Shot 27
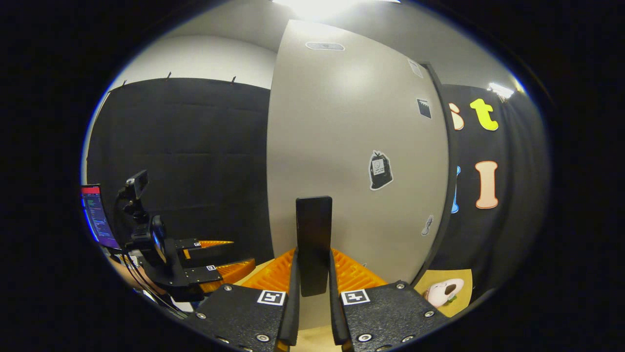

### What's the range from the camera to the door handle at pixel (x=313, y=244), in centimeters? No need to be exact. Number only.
13

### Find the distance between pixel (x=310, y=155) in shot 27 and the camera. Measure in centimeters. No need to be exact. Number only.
16

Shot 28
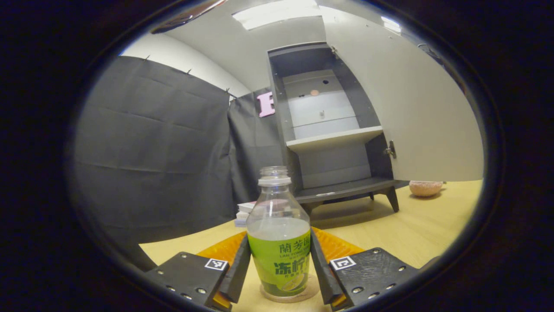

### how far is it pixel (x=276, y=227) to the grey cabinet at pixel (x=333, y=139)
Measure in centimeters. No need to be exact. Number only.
30

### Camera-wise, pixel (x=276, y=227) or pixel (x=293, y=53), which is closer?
pixel (x=276, y=227)

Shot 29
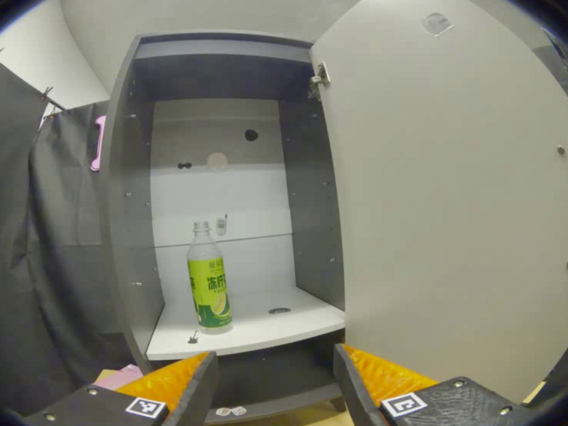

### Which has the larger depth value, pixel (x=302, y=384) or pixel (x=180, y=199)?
pixel (x=180, y=199)

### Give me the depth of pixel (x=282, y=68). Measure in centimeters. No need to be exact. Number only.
49

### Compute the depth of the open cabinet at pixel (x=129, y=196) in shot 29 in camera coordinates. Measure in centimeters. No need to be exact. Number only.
38

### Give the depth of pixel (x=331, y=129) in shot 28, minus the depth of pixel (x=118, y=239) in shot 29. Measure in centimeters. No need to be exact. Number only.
24

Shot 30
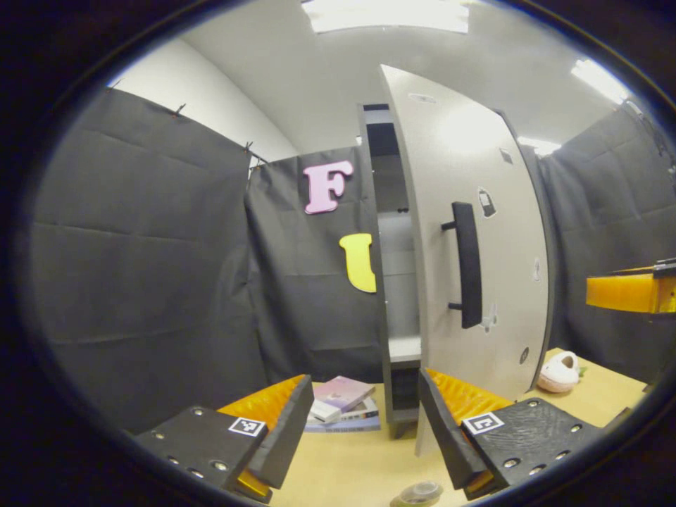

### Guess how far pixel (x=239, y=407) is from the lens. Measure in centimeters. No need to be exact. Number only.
8

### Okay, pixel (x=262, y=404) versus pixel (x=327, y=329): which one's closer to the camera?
pixel (x=262, y=404)

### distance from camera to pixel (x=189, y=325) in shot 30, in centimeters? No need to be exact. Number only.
66

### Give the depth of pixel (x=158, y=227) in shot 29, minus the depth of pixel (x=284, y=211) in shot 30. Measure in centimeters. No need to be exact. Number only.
-52

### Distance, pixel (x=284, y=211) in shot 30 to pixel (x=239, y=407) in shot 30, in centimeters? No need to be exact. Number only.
110

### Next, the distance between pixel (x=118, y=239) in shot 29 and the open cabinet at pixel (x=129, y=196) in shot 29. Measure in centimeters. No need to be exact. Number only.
12

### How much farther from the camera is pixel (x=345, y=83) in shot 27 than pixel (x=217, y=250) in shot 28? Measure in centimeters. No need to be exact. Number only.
8

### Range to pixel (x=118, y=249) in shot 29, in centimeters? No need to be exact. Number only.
30

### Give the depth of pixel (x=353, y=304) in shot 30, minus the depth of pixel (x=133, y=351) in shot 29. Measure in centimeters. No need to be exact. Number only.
65

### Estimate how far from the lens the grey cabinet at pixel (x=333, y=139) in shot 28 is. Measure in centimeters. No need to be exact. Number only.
33

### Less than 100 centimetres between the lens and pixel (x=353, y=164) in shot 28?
Yep.

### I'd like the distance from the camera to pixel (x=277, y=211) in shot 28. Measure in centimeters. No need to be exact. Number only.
11

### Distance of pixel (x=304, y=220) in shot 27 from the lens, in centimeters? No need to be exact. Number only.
12

